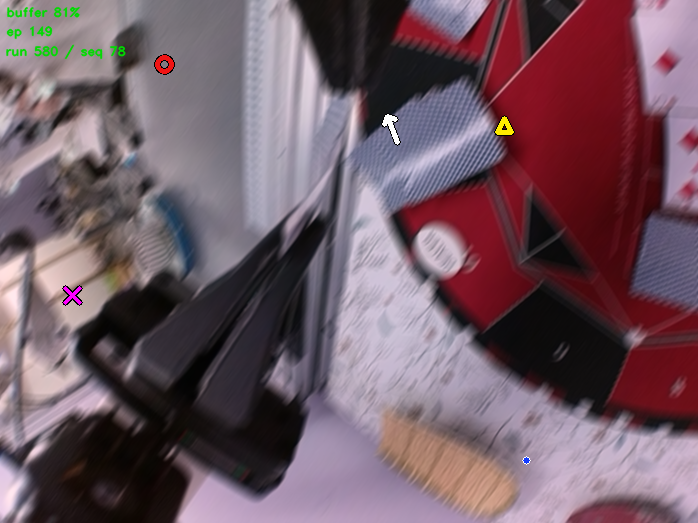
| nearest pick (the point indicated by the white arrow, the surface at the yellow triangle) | the surface at the yellow triangle |
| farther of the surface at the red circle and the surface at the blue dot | the surface at the red circle |
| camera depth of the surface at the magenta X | 3568 mm |
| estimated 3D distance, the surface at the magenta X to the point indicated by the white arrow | 4722 mm |
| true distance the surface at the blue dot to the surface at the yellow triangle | 360 mm |
